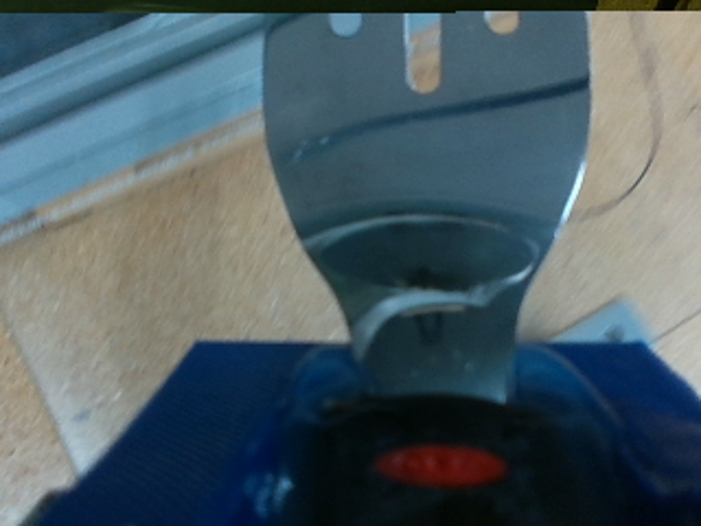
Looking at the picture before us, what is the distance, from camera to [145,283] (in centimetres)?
30.1

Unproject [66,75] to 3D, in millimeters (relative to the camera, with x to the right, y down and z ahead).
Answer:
(-101, -63, 230)

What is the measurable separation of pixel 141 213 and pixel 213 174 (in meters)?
0.038

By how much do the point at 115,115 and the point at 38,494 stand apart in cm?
15.6

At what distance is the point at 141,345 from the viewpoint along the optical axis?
294 mm

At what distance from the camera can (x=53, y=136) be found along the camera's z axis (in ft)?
0.781

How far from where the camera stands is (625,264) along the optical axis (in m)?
0.332

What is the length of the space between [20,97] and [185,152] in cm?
5.6

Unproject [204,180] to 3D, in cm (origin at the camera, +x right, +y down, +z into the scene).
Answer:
(-7.4, -3.8, 31.6)

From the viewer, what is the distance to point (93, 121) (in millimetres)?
241

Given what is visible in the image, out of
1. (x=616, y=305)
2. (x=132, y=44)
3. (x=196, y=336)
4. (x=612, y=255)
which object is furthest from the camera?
(x=612, y=255)

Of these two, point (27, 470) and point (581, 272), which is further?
point (581, 272)

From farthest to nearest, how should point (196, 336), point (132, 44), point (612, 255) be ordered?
point (612, 255) > point (196, 336) > point (132, 44)

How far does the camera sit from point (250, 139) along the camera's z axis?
1.061ft

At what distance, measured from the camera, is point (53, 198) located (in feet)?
0.788

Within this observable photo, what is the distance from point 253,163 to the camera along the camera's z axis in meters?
0.321

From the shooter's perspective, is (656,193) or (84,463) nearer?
(84,463)

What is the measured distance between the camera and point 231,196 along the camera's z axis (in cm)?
31.5

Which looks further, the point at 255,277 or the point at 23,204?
the point at 255,277

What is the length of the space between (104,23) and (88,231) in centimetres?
10.6

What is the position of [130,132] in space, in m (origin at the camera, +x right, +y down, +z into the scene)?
(-0.084, -0.047, 0.245)

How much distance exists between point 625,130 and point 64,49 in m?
0.268

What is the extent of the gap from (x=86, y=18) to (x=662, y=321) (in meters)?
0.281
